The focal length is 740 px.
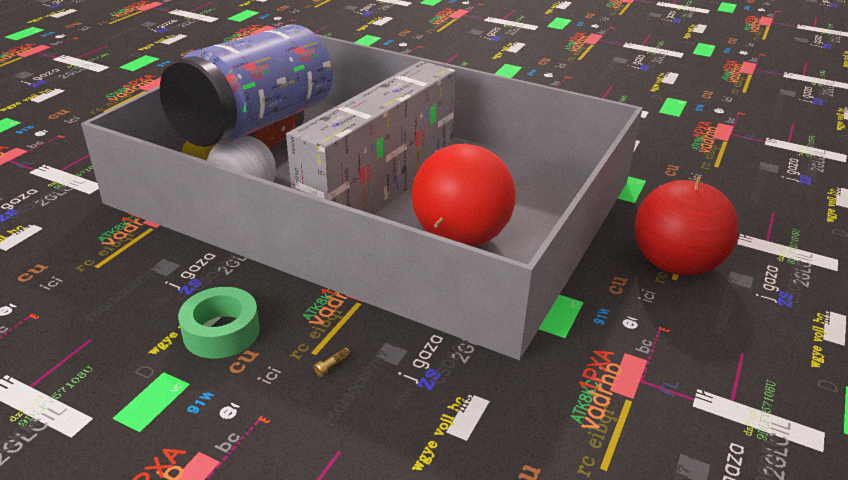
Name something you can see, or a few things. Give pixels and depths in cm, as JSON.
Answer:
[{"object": "bolt", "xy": [330, 362], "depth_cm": 47.0}]

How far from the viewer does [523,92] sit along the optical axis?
0.672m

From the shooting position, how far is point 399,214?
61.7 centimetres

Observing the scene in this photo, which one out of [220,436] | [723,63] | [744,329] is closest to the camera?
[220,436]

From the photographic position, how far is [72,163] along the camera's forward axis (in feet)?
2.229

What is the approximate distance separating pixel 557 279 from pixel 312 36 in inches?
11.86

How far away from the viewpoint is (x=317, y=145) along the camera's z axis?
53.0 cm

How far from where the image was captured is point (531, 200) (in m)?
0.640

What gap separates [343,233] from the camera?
0.503 metres

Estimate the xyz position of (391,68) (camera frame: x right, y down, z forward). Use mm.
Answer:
(-32, -169, 727)

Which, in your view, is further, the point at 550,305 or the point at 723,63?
the point at 723,63

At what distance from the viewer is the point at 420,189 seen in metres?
0.547

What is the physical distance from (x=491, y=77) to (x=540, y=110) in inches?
2.15

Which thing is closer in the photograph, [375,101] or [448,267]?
[448,267]

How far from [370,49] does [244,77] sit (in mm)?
200

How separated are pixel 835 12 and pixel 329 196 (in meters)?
0.912

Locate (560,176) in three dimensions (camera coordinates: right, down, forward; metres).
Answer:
(0.125, -0.058, 0.674)

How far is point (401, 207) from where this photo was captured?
0.626m
